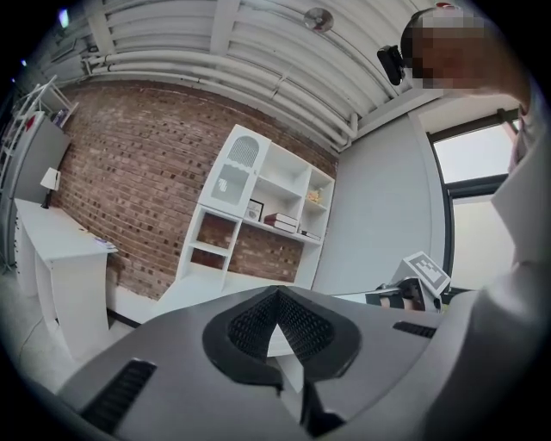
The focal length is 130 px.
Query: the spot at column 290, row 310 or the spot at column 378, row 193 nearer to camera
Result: spot at column 290, row 310
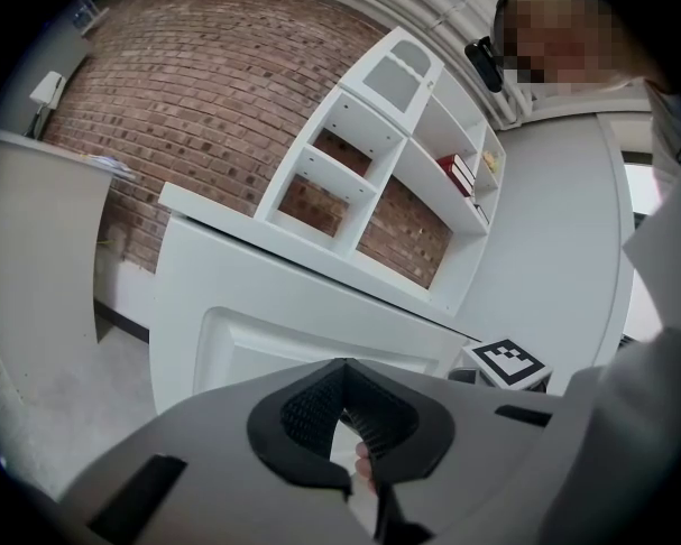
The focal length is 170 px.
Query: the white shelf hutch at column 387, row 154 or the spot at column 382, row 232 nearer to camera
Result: white shelf hutch at column 387, row 154
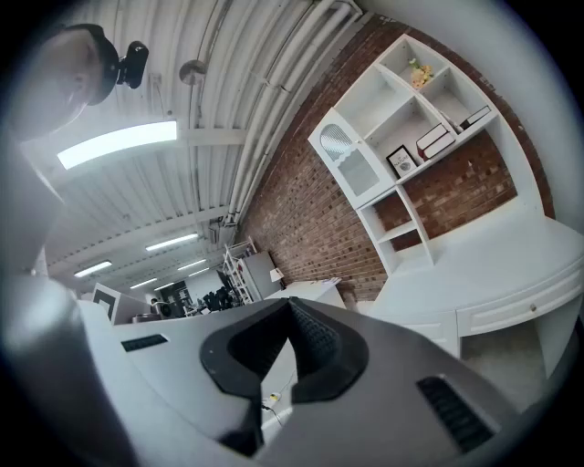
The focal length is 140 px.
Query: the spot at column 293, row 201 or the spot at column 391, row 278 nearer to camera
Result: spot at column 391, row 278
